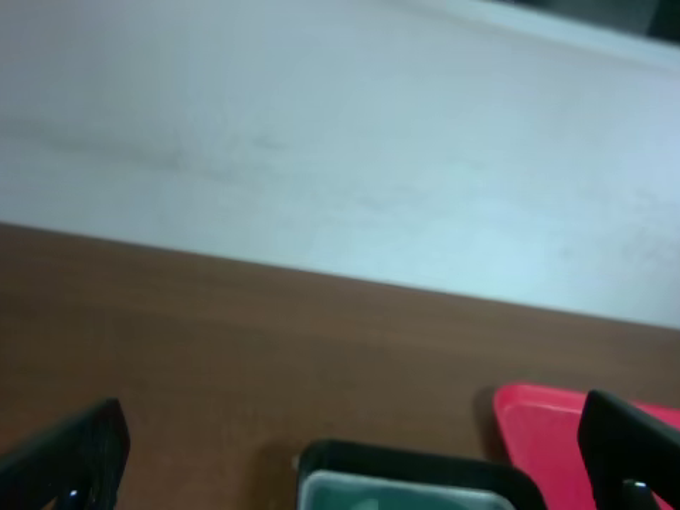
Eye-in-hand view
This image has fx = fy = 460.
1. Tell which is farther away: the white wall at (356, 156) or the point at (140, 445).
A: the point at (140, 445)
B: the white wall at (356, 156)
B: the white wall at (356, 156)
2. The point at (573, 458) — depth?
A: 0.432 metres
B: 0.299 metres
A: 0.432 metres
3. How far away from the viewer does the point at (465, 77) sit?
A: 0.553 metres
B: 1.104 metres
A: 0.553 metres
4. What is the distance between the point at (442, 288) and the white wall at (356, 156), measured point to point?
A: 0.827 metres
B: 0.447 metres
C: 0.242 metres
C: 0.242 metres
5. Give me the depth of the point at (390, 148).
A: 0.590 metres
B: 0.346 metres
A: 0.590 metres
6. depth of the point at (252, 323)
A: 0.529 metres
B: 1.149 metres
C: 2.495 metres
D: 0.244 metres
A: 0.529 metres
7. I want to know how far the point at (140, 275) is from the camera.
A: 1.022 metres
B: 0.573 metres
B: 0.573 metres
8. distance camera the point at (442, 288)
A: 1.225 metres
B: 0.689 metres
B: 0.689 metres
